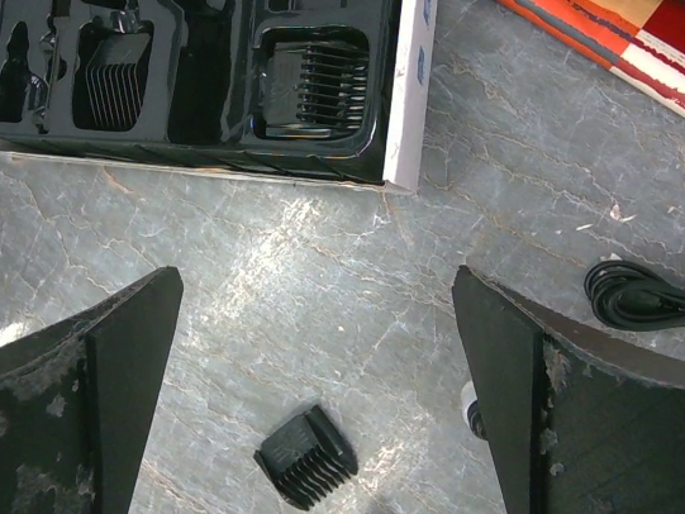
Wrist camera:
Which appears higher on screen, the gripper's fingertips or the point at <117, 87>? The point at <117, 87>
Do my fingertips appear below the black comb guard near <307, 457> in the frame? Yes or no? No
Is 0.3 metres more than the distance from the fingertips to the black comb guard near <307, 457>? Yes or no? Yes
